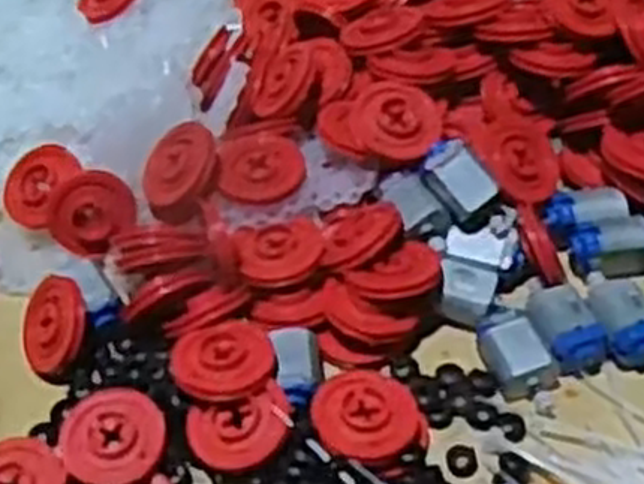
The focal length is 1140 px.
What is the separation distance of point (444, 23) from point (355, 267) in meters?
0.108

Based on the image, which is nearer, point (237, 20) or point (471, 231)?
point (471, 231)

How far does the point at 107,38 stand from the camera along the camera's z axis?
44.8cm

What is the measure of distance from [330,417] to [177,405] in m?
0.049

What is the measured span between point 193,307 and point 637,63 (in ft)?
0.581

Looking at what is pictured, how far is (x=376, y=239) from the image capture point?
0.392 metres

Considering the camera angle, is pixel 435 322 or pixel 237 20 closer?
pixel 435 322

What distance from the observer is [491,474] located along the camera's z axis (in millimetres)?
359

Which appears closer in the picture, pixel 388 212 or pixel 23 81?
pixel 388 212

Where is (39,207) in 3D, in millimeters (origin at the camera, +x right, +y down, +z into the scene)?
(-104, -13, 415)

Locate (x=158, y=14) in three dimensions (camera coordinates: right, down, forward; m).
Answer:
(-0.070, -0.097, 0.478)

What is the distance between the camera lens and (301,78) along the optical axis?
0.425 m

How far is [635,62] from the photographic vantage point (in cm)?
40.9

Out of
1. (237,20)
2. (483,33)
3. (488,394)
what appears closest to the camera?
(488,394)

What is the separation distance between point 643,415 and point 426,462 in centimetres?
7.1

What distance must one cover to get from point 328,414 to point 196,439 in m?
0.042

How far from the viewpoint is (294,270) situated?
0.393m

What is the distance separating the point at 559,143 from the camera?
1.425 ft

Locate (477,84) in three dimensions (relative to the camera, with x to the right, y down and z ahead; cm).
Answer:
(5.9, -6.0, 43.5)

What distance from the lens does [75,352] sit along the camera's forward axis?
0.380m

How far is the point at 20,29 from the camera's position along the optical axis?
47.9 cm

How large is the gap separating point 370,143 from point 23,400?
14.9cm

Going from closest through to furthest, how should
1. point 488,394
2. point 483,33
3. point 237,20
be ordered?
1. point 488,394
2. point 483,33
3. point 237,20
